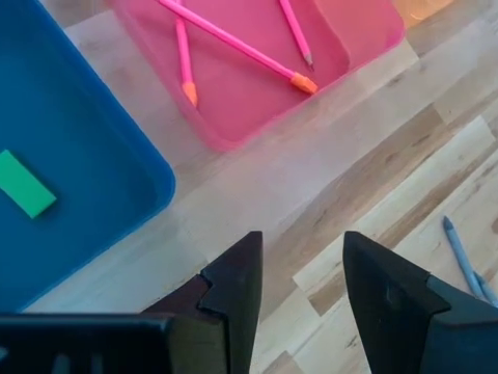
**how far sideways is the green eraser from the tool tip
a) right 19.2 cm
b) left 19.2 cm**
b

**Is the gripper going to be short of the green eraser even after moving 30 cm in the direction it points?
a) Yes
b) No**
b

